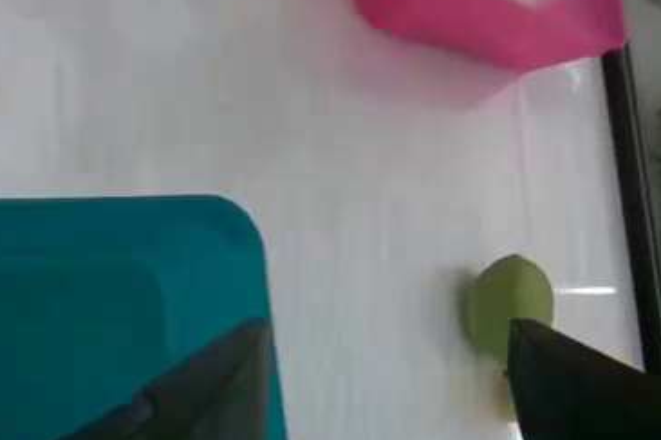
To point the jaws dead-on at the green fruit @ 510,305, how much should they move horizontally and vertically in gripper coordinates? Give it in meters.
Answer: 0.083 m right, then 0.089 m down
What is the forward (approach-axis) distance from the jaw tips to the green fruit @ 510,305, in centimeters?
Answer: 19.0 cm
